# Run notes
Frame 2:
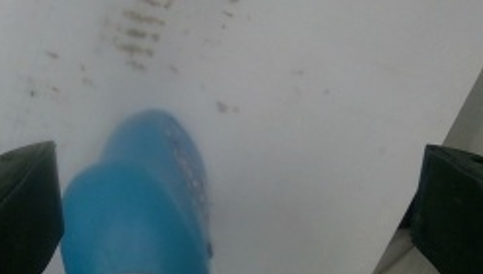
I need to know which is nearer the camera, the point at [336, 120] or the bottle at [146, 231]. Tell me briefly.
Going with the bottle at [146, 231].

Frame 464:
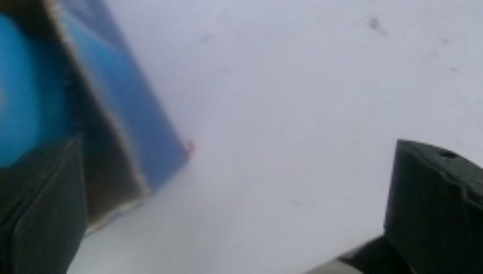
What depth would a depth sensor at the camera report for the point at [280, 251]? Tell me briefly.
Maybe 38.1 cm.

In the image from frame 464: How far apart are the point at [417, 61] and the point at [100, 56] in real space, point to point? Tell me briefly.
About 26.4 cm.

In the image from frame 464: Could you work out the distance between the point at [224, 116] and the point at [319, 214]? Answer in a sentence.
That's roughly 11.9 cm.

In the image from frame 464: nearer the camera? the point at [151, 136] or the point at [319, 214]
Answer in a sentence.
The point at [151, 136] is the nearer one.

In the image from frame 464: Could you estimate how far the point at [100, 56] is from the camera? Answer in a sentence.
I'd say 24.6 cm.

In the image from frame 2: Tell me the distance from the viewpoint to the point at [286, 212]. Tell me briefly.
33.2 cm or so.

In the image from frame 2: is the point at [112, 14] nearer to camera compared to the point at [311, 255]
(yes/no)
Yes

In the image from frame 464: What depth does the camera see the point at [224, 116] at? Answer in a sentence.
It's about 37.1 cm away.

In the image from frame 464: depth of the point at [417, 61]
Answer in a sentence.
The camera is 37.3 cm from the point at [417, 61].

